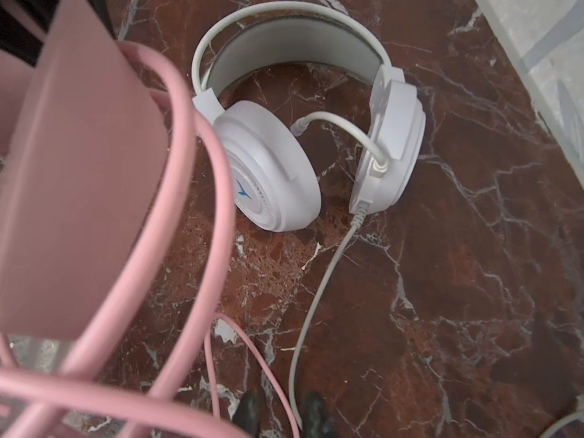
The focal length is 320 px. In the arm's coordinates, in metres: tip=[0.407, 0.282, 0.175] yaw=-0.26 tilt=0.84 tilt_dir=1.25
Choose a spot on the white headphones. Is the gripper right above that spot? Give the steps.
White headphones: at (278, 197)
Spot straight below the gripper: (259, 375)
Gap right in the picture ≈ 0.009 m
Gap up in the picture ≈ 0.102 m
Picture right, in the arm's axes = (cos(yaw), sin(yaw)) = (cos(-0.26), sin(-0.26)) = (0.966, -0.257)
Picture up, in the arm's axes = (-sin(yaw), cos(yaw)) = (0.257, 0.966)
Move = gap right · picture right + gap up · picture up = 0.009 · (0.966, -0.257) + 0.102 · (0.257, 0.966) = (0.035, 0.096) m
Goal = tip + move = (0.407, 0.282) + (0.035, 0.096) = (0.442, 0.378) m
Distance to move = √(0.035² + 0.096²) = 0.102 m
Lined up (within 0.02 m)? 0.102 ≥ 0.02, so no
